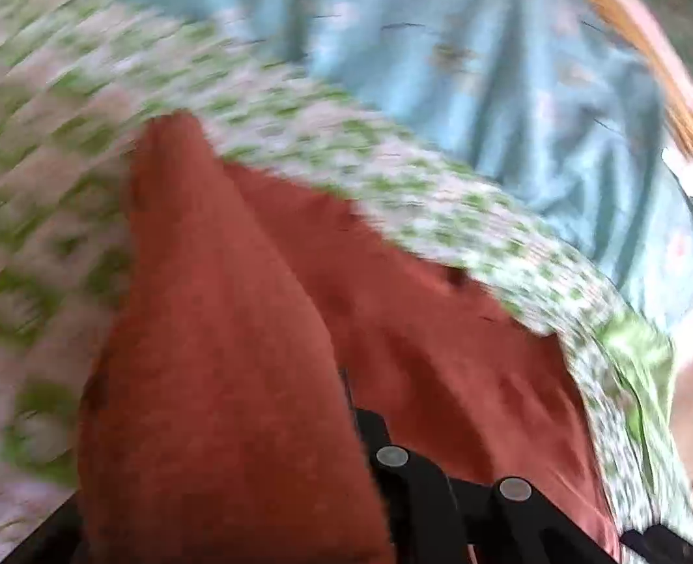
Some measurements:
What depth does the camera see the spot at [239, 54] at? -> Roughly 38.4 centimetres from the viewpoint.
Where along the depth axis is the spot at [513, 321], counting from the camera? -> About 45.0 centimetres.
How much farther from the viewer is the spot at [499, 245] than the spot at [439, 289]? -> It's 10.5 centimetres deeper.
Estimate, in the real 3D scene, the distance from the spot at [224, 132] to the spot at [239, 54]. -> It comes to 13.1 centimetres.
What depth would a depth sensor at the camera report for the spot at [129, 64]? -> It's roughly 29.9 centimetres from the lens.
